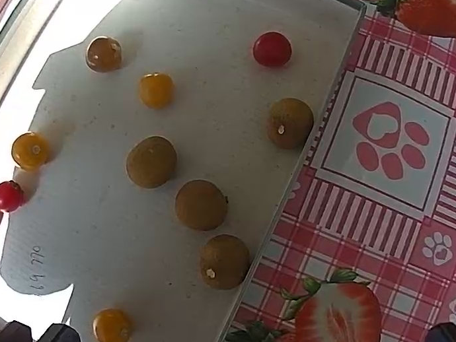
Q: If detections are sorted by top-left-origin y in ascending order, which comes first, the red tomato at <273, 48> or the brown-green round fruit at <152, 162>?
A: the red tomato
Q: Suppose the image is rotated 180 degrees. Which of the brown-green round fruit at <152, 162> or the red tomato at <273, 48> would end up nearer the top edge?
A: the brown-green round fruit
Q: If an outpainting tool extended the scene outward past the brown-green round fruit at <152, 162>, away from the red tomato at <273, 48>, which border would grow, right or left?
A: left
